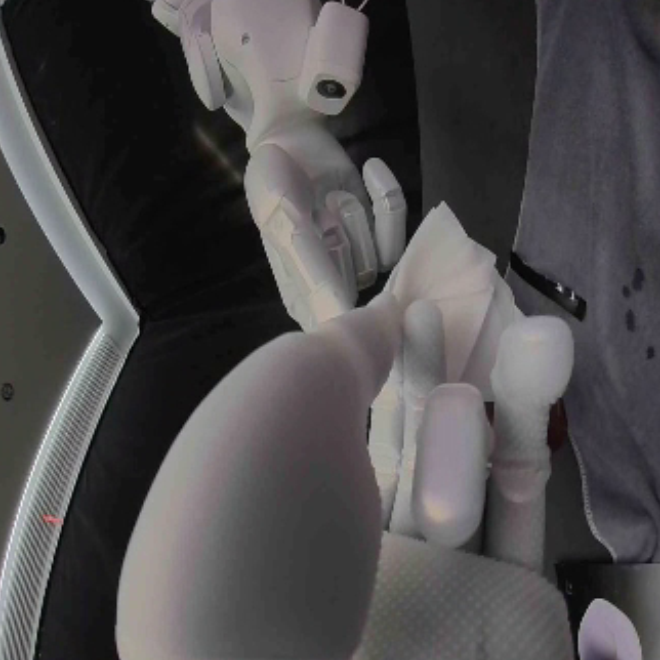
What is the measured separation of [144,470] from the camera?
0.80 m

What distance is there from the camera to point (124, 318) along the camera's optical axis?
3.768 feet

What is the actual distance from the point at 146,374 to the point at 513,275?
1262mm

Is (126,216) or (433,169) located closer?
(433,169)

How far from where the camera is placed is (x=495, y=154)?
287 mm

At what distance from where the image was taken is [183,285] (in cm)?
115.9

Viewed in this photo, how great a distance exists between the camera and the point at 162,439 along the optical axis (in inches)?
33.57

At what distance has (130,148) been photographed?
0.87 meters

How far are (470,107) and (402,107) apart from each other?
1.873ft

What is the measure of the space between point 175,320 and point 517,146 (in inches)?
50.83

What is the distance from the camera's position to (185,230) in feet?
3.39

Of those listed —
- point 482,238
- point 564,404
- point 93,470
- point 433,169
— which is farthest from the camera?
point 93,470

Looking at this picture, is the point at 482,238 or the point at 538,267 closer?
the point at 538,267

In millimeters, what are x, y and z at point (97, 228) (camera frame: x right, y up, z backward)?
(-1077, 437, -1033)

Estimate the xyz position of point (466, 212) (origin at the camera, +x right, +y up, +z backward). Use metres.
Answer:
(0.208, 0.154, -0.398)

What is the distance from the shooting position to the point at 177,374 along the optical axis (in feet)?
3.27

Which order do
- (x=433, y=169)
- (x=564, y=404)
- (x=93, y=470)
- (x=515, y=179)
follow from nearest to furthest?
(x=564, y=404), (x=515, y=179), (x=433, y=169), (x=93, y=470)

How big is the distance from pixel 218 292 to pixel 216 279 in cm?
4.3

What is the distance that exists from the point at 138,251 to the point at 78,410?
62.1 centimetres

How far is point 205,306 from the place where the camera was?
3.741 feet

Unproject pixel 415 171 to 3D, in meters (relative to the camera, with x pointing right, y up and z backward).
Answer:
(0.281, 0.437, -0.882)

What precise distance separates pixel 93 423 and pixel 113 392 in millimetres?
150

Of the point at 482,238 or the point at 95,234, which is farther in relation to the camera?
the point at 95,234
